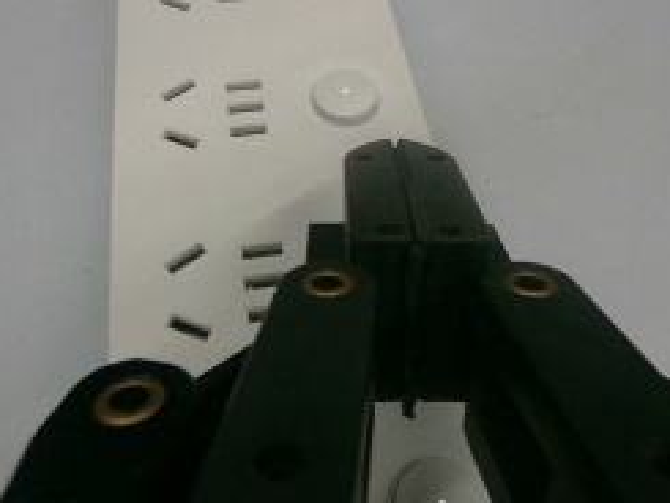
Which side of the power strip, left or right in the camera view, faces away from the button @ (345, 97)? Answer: left
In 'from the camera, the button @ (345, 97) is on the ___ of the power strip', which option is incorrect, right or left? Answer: left
